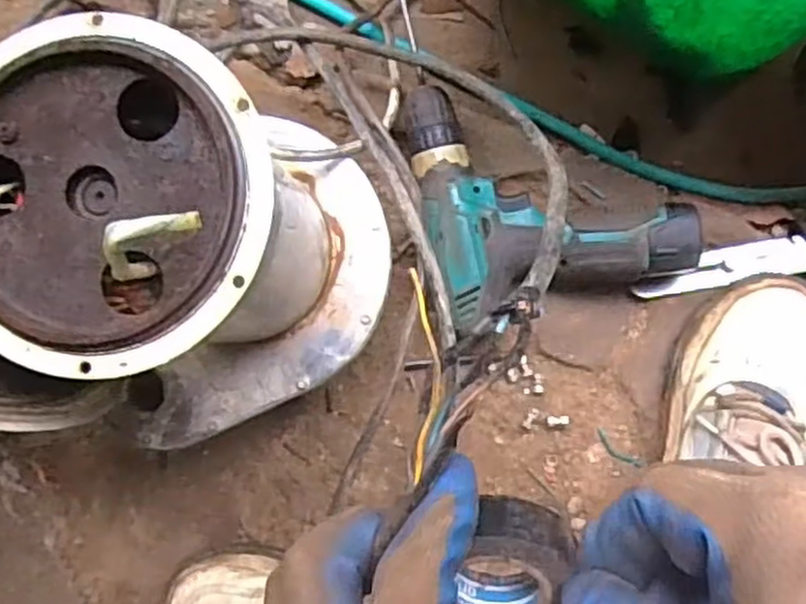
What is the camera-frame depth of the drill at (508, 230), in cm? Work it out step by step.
Opposite edges: (422, 215), (700, 217)
True size across the view ≈ 20.8 cm
Apparent size = √((700 − 422)² + (217 − 215)²) = 278 px
Focal length ≈ 750 px
Distance = focal length × true size ÷ apparent size = 750 × 20.8 ÷ 278 = 56.1 cm
